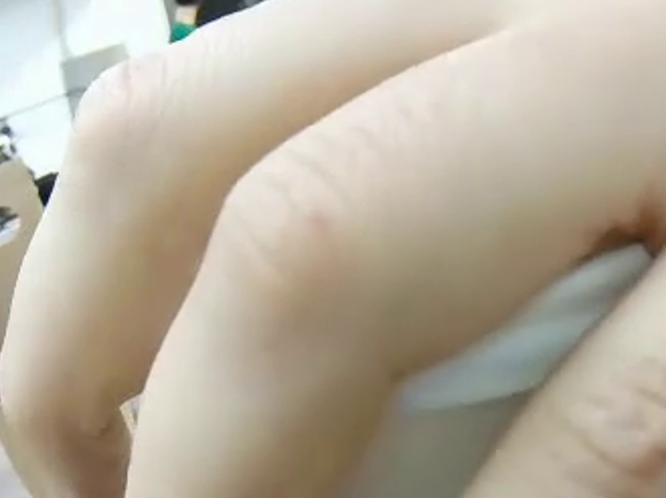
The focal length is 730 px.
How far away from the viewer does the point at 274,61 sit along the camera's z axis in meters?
0.078

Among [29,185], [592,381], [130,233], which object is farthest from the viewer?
[29,185]

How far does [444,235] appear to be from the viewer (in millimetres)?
61

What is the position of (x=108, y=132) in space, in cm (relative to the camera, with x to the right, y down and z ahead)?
(-2.5, -1.3, 7.9)

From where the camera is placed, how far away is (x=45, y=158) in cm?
584.3

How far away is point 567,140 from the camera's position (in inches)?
2.39

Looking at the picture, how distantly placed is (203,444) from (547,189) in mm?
39

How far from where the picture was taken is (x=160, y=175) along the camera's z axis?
0.078 metres

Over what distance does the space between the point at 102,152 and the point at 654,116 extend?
5.7cm

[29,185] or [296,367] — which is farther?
[29,185]

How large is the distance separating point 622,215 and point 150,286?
0.051 m

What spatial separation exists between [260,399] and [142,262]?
0.026 meters

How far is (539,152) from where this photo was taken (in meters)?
0.061

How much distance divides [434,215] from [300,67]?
0.026m

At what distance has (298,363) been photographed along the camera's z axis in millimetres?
63

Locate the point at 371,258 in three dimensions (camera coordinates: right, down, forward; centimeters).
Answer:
(0.3, 0.1, 6.1)

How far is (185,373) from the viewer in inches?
2.67

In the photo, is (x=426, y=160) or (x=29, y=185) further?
(x=29, y=185)

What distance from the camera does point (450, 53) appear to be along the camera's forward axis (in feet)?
0.231

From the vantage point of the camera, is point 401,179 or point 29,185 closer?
point 401,179

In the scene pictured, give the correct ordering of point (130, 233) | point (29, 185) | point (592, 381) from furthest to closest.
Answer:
1. point (29, 185)
2. point (130, 233)
3. point (592, 381)

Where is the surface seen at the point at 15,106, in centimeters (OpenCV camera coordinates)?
(-266.6, -122.4, 572.0)
